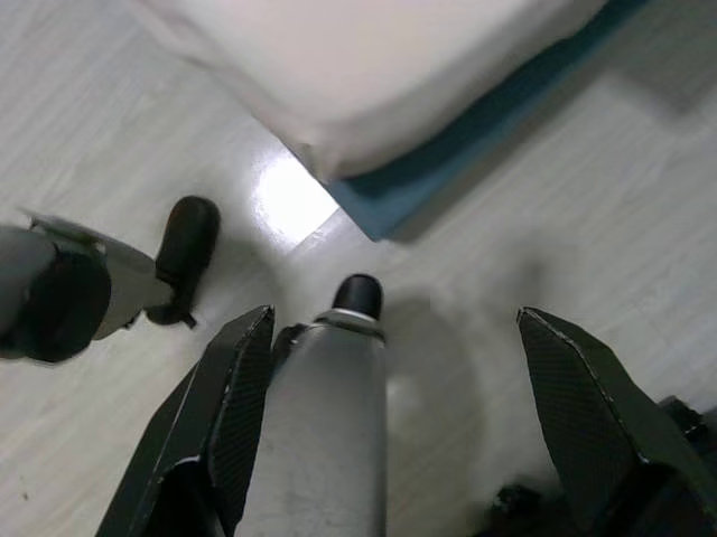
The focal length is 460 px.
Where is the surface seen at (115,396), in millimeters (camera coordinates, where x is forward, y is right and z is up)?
(668, -358, -200)

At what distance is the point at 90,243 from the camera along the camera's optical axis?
355 millimetres

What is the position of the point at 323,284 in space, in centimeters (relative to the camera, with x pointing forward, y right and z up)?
(64.6, -5.0, -3.3)

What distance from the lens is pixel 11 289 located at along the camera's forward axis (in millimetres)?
282

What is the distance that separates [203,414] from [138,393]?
27.07 inches

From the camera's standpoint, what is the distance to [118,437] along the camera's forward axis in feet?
2.19

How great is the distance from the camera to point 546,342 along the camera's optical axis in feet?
0.32

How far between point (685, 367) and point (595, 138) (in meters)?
0.33

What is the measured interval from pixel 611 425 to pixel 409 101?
0.780 feet

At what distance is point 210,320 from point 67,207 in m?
0.27

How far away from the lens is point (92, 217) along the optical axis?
0.66 m

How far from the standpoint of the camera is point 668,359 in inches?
23.54

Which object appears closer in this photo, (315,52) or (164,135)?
(315,52)

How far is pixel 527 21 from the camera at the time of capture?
262 millimetres

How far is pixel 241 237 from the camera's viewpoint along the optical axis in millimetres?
651

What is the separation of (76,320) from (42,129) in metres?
0.50

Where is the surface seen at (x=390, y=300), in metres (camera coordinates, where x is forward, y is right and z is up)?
(0.635, 0.045, -0.054)

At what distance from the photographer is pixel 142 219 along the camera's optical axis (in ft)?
2.16

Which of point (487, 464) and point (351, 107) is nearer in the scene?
point (351, 107)

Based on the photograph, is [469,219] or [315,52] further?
[469,219]

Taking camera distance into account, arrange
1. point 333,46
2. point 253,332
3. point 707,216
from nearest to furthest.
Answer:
point 253,332, point 333,46, point 707,216

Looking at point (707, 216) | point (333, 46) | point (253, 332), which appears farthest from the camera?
point (707, 216)
